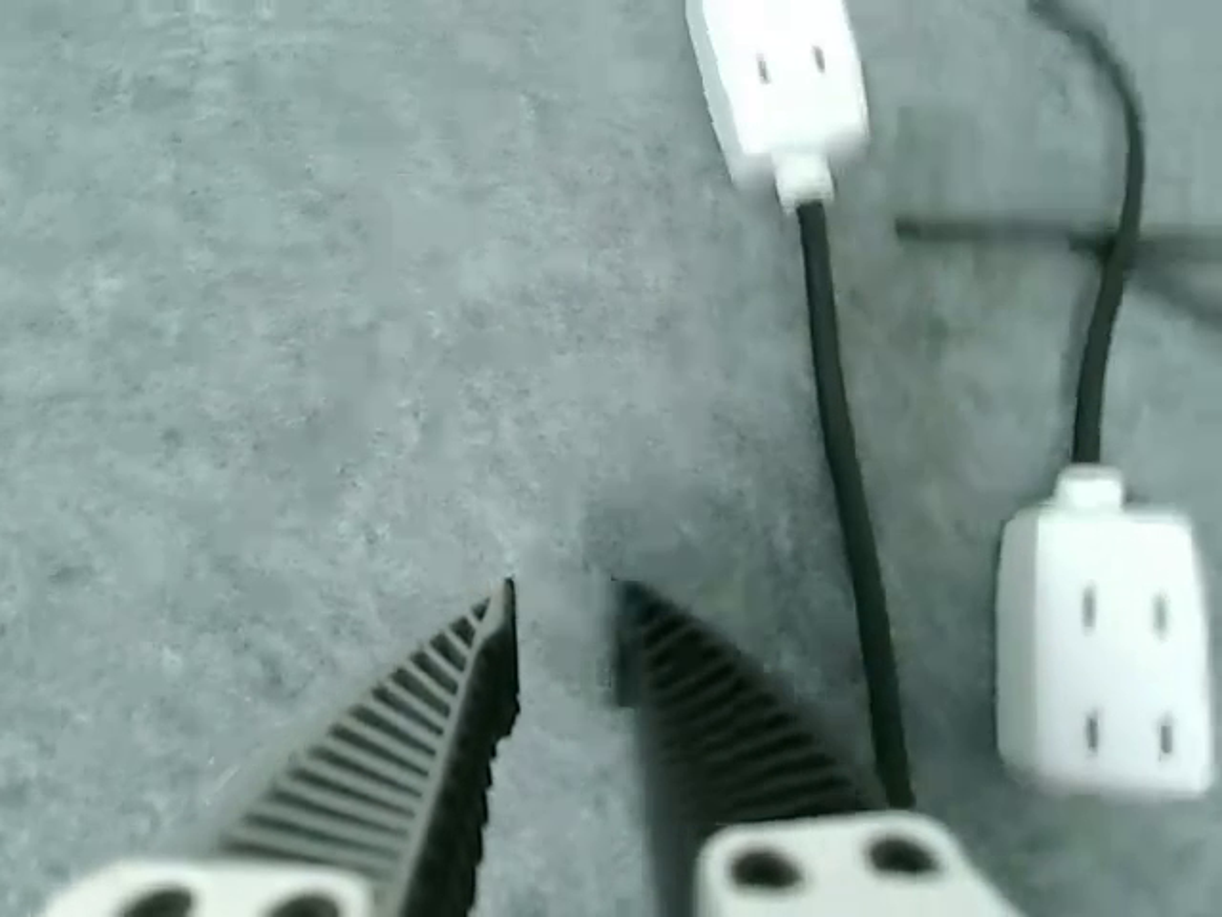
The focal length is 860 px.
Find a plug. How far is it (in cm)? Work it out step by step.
Pixel: (778, 62)
Edge pixels: (711, 111), (861, 75)
Apparent size = √((861 - 711)² + (111 - 75)²) = 154 px
Physical size ≈ 2.5 cm
Distance from the camera = focal length · physical size / apparent size = 860 · 2.5 / 154 = 14.0 cm
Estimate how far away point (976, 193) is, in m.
0.150
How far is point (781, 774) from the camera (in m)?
0.084
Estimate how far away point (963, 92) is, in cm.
15.1
